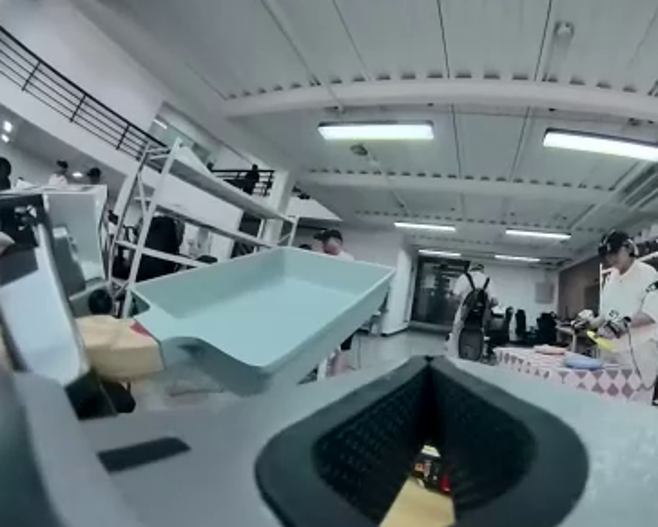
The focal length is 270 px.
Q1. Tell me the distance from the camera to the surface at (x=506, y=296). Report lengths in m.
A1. 5.71 metres

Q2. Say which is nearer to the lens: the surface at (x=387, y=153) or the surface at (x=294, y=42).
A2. The surface at (x=294, y=42)

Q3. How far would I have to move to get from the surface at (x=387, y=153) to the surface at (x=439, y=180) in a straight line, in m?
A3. 0.96 metres

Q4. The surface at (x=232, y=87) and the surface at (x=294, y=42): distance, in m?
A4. 1.20 metres

